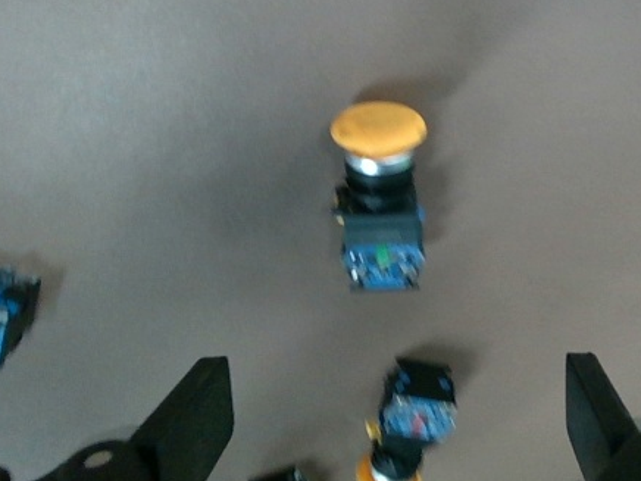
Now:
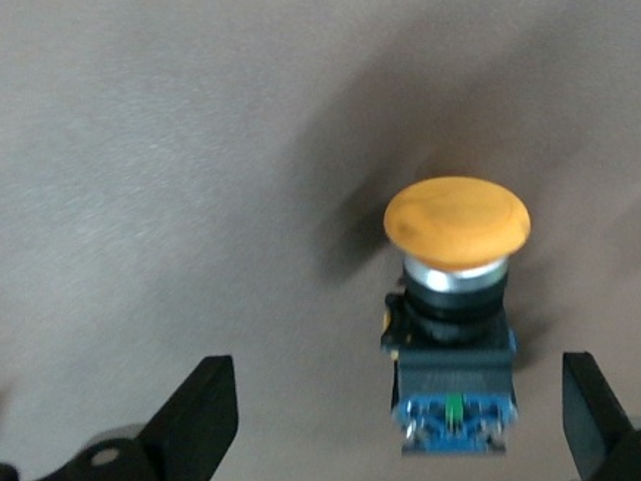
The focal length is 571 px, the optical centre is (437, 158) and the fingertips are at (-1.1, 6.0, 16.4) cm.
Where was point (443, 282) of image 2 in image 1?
[371, 168]
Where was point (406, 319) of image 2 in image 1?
[349, 198]
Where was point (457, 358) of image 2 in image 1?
[382, 220]
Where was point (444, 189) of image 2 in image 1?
[368, 109]
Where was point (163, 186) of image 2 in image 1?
[179, 113]
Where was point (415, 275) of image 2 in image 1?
[353, 165]
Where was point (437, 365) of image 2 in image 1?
[369, 226]
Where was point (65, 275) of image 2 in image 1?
[110, 178]
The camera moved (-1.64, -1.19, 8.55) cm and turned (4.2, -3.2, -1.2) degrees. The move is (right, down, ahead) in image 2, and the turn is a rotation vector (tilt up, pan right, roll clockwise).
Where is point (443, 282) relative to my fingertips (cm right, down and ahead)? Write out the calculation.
In image 1: (371, 168)
Lens distortion: small
Without the rotation = (371, 168) rotated by (-4.2, 3.2, 1.2) degrees = (402, 209)
Parallax in y = 209 - 282 = -73 px
Pixels from centre = 209 - 158 = 51 px
Depth = (focal length * move down - pixels from centre * move ahead) / parallax = (571 * (-1.19) - 51 * 8.55) / (-73) = (-679.49 - 436.05) / (-73) = -1115.54 / (-73) = 15.3 cm
Right of the camera = (x - centre x) * depth / focal length = (443 - 437) * 15.3 / 571 = 0.2 cm
Down from the camera = (y - centre y) * depth / focal length = (282 - 158) * 15.3 / 571 = 3.3 cm
Offset = (right, down, depth) - fingertips = (0.2, 3.3, 15.3) - (-1.1, 6.0, 16.4) = (1.3, -2.7, -1.1) cm
Is that point where the fingertips would close? no
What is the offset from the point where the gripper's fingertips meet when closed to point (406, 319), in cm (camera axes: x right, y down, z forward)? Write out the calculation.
In image 1: (349, 198)
Lens distortion: small
Without the rotation = (349, 198) rotated by (-4.2, 3.2, 1.2) degrees = (380, 238)
Parallax in y = 238 - 319 = -81 px
Pixels from centre = 238 - 158 = 80 px
Depth = (focal length * move down - pixels from centre * move ahead) / parallax = (571 * (-1.19) - 80 * 8.55) / (-81) = (-679.49 - 684) / (-81) = -1363.49 / (-81) = 16.8 cm
Right of the camera = (x - centre x) * depth / focal length = (406 - 437) * 16.8 / 571 = -0.9 cm
Down from the camera = (y - centre y) * depth / focal length = (319 - 158) * 16.8 / 571 = 4.7 cm
Offset = (right, down, depth) - fingertips = (-0.9, 4.7, 16.8) - (-1.1, 6.0, 16.4) = (0.2, -1.3, 0.4) cm
Is that point where the fingertips would close? maybe
